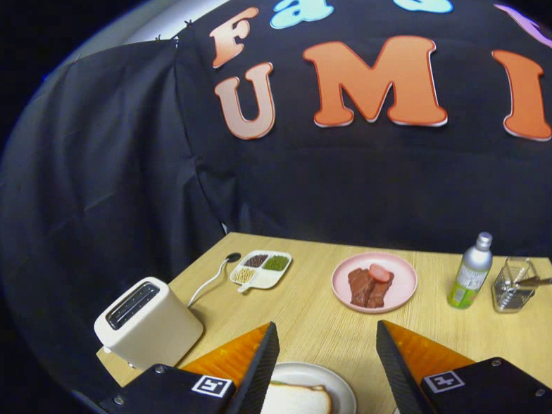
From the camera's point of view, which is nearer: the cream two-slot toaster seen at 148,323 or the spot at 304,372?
The nearer to the camera, of the cream two-slot toaster seen at 148,323 and the spot at 304,372, is the spot at 304,372.
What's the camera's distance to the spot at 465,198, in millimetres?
In this image, the depth of the spot at 465,198 is roughly 434mm.
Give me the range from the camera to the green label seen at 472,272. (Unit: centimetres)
From the viewpoint of this photo, the green label seen at 472,272 is 25.2cm away.
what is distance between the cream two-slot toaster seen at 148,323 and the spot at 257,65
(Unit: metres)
The Euclidean distance from the cream two-slot toaster seen at 148,323 to the spot at 257,65 measures 0.838m.
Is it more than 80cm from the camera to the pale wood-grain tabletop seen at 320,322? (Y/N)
N
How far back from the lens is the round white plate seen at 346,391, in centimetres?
The round white plate seen at 346,391 appears at a camera distance of 20.9cm.
